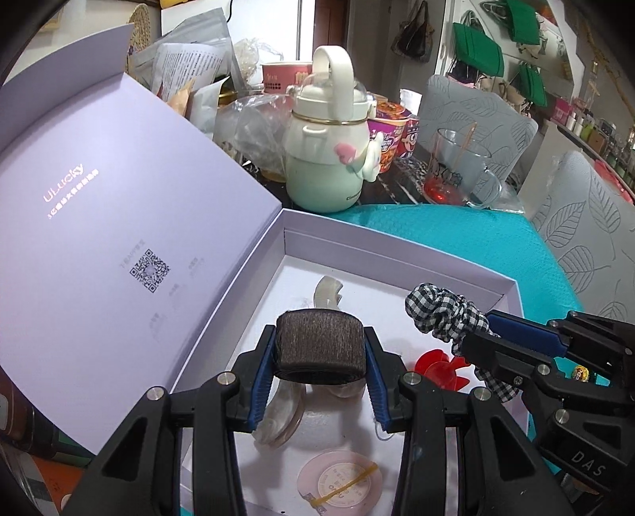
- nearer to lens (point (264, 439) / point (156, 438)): point (156, 438)
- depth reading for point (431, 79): 22.9 inches
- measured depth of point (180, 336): 4.6 inches
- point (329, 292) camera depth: 6.9 inches
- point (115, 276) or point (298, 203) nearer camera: point (115, 276)
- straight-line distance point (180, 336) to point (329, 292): 4.1 inches
